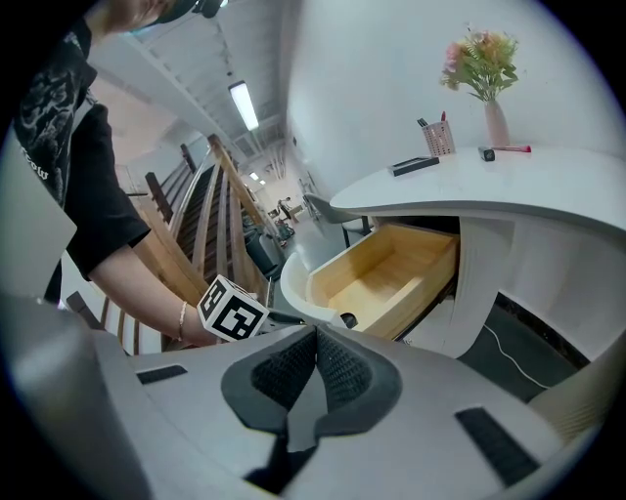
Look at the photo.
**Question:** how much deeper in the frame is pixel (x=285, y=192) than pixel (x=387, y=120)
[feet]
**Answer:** 10.9

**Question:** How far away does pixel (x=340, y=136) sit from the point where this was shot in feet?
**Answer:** 4.0

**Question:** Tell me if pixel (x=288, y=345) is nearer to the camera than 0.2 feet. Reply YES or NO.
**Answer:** NO

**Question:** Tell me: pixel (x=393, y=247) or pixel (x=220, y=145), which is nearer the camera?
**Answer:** pixel (x=393, y=247)

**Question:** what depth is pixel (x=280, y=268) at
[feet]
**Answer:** 6.9

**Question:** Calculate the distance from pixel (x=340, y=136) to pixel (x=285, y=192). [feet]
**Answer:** 10.0

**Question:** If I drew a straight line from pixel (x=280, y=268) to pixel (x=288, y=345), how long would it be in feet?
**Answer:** 6.8

